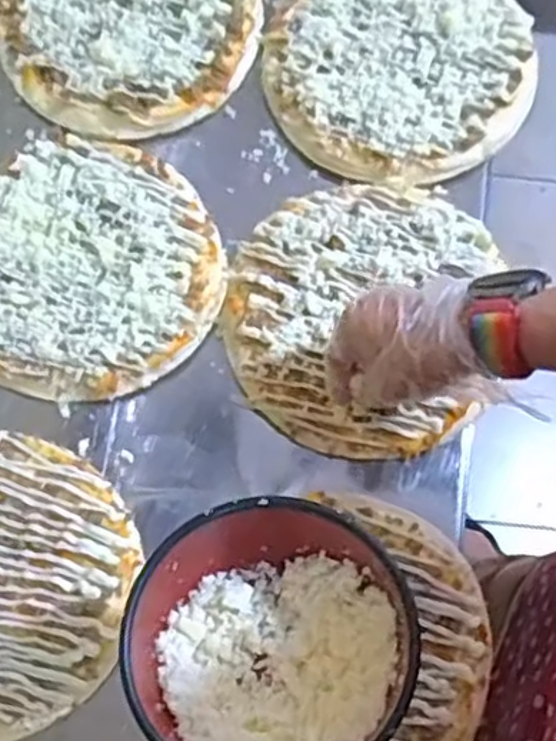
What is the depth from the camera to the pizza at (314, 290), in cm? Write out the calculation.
Edge pixels: (231, 266), (501, 266)
True size parallel to the image plane ≈ 19.3 cm
Size in the image = 501 − 231 = 270 px
Focal length ≈ 850 px
Distance = focal length × true size / size in the image = 850 × 19.3 / 270 = 60.8 cm
